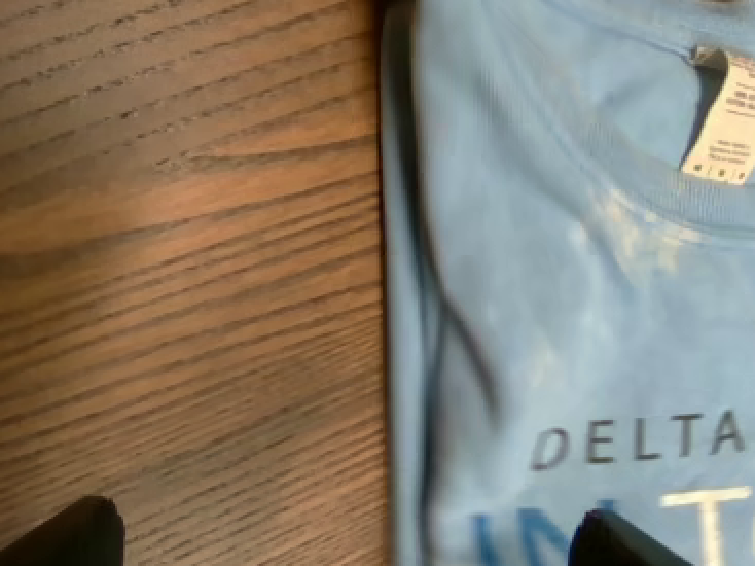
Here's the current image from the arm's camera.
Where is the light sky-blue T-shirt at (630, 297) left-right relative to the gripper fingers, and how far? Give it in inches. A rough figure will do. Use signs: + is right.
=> 3
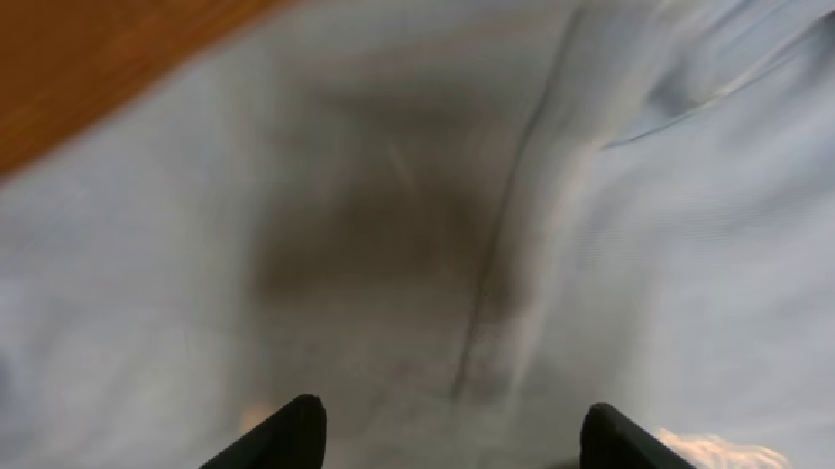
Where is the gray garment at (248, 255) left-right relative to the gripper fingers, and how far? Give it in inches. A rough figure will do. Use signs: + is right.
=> -2
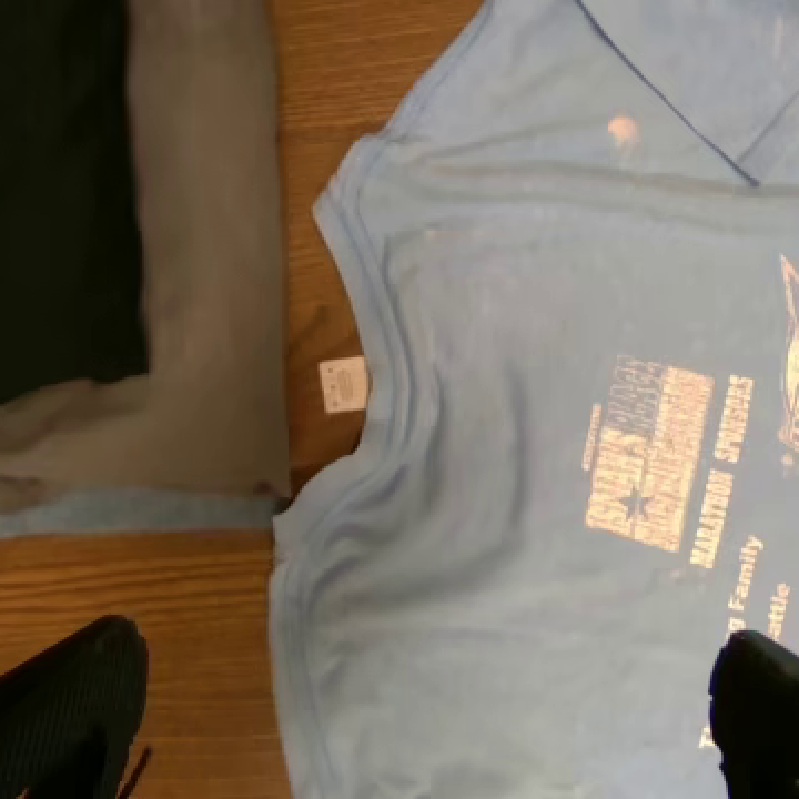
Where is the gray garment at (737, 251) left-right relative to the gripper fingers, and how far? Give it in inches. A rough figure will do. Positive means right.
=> 6
